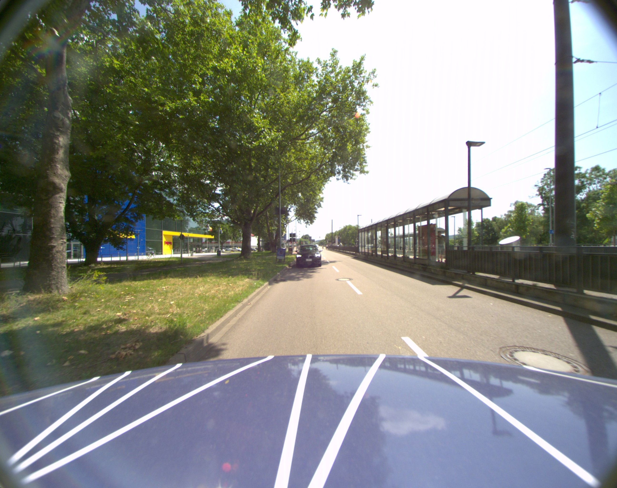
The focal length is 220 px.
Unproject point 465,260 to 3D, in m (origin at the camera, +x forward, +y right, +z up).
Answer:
(7.53, 5.42, -0.49)

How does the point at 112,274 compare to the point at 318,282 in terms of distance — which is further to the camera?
the point at 112,274

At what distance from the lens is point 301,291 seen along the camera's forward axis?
7.81 m

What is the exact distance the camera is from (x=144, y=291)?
7.12 meters

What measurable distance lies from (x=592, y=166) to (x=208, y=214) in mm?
66439

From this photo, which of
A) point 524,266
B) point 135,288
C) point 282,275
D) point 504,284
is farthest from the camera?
point 282,275

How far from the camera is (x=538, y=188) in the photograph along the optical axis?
42659mm

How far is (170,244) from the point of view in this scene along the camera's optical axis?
48413 millimetres

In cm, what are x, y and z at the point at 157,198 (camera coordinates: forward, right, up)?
(2767, -1944, 615)

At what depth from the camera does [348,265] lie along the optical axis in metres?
16.4

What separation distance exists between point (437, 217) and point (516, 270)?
20.5ft

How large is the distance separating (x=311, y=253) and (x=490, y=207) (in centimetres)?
1074

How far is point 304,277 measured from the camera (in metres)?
11.2

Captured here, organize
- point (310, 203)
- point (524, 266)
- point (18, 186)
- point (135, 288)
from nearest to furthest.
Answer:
point (524, 266) → point (135, 288) → point (18, 186) → point (310, 203)

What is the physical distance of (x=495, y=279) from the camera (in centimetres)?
631

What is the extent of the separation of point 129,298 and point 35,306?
1.65 meters

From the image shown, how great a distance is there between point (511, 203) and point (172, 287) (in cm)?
9188

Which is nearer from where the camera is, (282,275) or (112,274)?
(282,275)

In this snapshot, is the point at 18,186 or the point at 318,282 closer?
the point at 318,282

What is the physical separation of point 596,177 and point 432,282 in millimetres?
55509

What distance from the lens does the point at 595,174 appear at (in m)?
37.5

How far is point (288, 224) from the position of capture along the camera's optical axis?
45702 mm

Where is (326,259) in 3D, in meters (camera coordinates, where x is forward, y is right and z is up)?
(24.33, 1.87, -1.45)
